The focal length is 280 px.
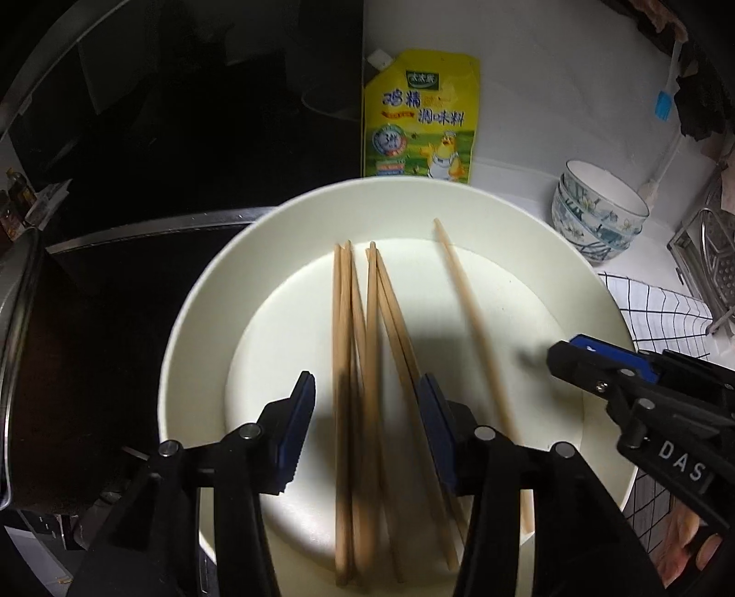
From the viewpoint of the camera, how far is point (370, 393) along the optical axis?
0.16 m

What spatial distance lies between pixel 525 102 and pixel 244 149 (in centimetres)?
31.0

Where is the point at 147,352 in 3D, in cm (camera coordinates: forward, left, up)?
(19.0, 19.4, -3.9)

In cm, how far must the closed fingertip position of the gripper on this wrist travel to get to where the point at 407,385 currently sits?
5.0

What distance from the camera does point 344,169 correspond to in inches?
9.40

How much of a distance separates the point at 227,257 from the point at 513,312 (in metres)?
0.21

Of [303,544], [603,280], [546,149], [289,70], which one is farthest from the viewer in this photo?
[546,149]

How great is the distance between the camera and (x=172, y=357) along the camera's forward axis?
0.12m

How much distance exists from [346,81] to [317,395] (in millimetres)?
231

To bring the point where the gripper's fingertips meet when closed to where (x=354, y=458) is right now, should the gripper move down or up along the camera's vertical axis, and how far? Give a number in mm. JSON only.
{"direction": "down", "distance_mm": 52}

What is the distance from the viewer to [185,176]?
23.0 centimetres

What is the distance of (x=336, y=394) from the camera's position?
164mm

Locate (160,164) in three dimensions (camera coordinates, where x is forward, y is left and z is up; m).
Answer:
(0.213, 0.224, 0.154)

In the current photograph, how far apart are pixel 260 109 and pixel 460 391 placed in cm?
26.9

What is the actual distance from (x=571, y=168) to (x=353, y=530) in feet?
1.24

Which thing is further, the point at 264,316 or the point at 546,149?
the point at 546,149

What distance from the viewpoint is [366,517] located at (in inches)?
5.00

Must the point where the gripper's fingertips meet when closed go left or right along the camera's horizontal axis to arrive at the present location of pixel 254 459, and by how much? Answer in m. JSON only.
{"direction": "left", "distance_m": 0.032}

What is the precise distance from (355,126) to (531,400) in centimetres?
25.6

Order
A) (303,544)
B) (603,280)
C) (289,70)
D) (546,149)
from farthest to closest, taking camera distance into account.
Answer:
1. (546,149)
2. (603,280)
3. (289,70)
4. (303,544)

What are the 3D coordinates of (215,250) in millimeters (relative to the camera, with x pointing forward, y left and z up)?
(257, 157, 59)

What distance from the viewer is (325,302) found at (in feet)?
0.66

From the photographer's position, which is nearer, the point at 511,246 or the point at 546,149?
the point at 511,246

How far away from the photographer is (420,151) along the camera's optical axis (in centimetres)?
26.6

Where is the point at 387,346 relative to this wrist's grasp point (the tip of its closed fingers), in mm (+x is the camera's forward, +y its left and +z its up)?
(55, -14, 9)

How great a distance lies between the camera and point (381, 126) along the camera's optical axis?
0.805 feet

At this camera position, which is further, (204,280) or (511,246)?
(511,246)
